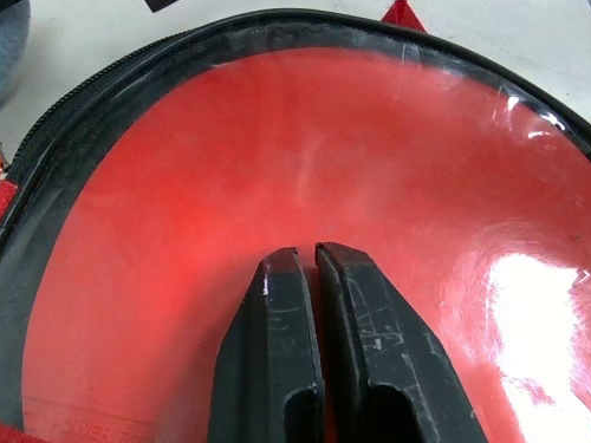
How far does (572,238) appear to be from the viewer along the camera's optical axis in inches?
4.95

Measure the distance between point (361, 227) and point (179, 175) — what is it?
0.153 feet

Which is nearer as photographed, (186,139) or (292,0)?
(186,139)

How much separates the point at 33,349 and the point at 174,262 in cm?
3.2

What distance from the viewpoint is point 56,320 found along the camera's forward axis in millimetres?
88

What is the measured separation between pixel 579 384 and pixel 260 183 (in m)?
0.09

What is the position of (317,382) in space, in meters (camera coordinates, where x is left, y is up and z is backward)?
(-0.003, -0.021, -0.062)

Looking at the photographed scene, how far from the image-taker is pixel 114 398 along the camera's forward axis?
83 millimetres

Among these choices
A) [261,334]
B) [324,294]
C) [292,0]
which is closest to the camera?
[261,334]

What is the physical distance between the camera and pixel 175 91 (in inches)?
4.96

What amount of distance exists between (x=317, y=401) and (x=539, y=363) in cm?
6.7

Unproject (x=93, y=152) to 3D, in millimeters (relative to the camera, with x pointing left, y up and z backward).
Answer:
(49, 17, -109)

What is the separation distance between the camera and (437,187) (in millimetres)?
127

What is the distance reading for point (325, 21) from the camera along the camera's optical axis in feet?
0.49

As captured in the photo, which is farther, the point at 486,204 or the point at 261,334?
the point at 486,204

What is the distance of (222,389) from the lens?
0.07 metres

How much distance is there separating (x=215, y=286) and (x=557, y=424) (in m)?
0.08

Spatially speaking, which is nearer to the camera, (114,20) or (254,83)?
(254,83)

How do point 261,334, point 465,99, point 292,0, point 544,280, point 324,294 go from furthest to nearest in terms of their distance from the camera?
point 292,0, point 465,99, point 544,280, point 324,294, point 261,334

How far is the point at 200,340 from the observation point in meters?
0.09

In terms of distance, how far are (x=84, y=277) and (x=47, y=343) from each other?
0.01 m

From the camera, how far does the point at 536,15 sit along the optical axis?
20.8 centimetres

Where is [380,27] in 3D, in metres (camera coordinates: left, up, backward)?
(-0.028, 0.064, -0.153)
